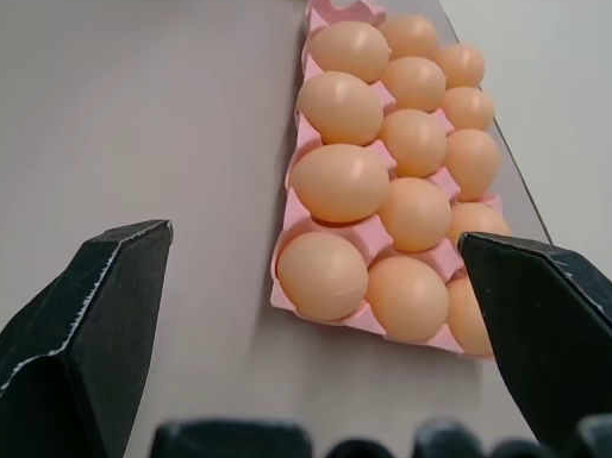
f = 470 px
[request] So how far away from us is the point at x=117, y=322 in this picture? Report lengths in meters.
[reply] about 0.070 m
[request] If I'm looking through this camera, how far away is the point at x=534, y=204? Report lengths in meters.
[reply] about 0.349 m
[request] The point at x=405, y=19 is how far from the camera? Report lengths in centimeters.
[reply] about 31.0 cm
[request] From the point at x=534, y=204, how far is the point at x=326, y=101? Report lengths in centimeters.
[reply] about 19.4 cm
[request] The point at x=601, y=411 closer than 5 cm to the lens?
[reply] nope
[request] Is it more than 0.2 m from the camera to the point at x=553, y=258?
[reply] nope
